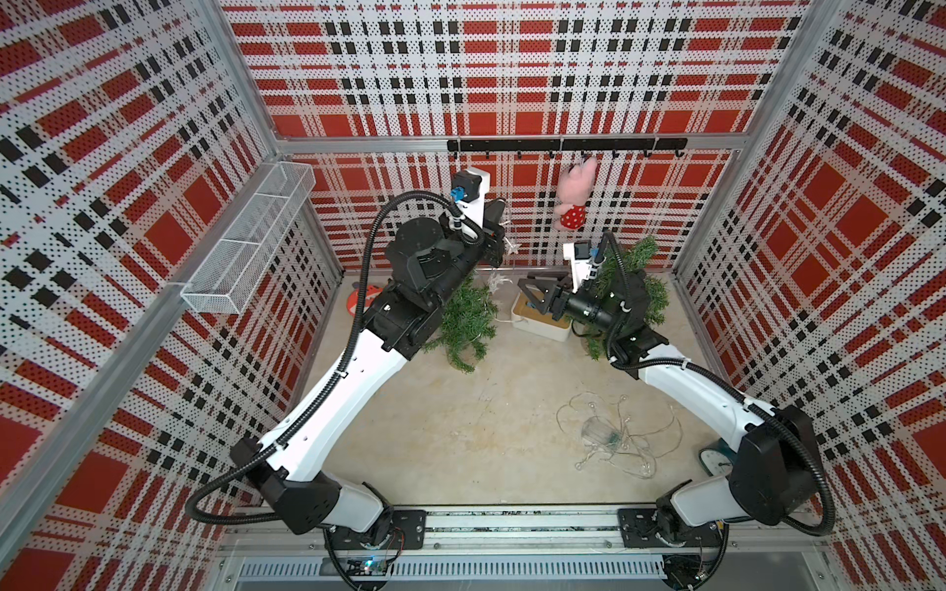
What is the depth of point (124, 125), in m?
0.561
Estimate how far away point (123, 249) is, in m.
0.555
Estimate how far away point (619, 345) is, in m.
0.612
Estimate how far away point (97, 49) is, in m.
0.522
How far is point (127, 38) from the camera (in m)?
0.566
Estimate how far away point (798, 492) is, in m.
0.434
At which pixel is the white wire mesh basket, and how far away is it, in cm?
(225, 281), 69.6 cm
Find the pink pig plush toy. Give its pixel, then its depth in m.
(576, 182), 0.929 m
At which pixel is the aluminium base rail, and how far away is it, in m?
(461, 544), 0.743 m
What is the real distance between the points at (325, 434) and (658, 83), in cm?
96.1
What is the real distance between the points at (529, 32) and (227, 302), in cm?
78.7
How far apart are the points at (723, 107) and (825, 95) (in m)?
0.190
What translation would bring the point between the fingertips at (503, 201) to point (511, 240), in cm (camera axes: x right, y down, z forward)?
1.5, 5.2, 6.1
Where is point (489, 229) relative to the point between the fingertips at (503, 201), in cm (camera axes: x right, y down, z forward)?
-2.1, 6.1, -7.2
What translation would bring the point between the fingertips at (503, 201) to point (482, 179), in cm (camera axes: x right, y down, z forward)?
-3.1, 0.5, -11.6
